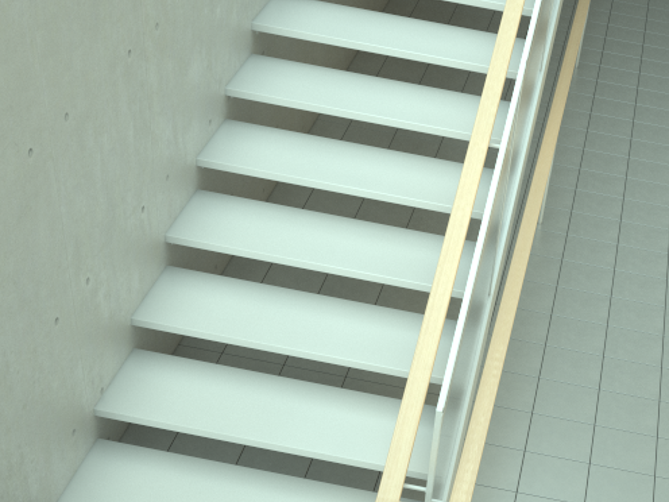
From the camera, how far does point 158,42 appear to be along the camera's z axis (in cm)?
545

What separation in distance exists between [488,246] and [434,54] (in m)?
2.06

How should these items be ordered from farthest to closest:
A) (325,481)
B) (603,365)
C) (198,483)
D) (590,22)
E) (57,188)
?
(590,22) → (603,365) → (325,481) → (198,483) → (57,188)

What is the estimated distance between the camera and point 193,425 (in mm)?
5019

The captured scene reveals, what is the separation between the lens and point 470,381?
514 cm

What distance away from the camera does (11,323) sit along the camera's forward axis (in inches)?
168

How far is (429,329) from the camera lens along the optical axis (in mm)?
4372

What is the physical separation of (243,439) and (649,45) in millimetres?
6735

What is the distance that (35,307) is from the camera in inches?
175

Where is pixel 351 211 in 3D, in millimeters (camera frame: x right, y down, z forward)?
(109, -222, 7516)

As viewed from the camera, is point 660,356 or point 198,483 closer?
point 198,483

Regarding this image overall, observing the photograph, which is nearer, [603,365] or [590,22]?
[603,365]

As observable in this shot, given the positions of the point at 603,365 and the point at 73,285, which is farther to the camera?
the point at 603,365

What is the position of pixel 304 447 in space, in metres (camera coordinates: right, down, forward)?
(-0.14, 0.81, 4.93)

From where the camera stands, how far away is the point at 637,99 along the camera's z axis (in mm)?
9422

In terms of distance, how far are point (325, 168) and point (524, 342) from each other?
4.52 ft

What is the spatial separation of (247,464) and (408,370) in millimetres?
863

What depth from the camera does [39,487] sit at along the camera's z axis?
4.60 meters

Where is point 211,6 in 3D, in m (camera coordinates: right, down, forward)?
(-0.55, -1.07, 6.09)

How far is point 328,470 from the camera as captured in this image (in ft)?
17.4

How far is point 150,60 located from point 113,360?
1.24 meters

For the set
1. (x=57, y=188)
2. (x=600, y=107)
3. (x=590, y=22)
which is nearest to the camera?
(x=57, y=188)

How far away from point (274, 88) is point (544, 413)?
2.17 m
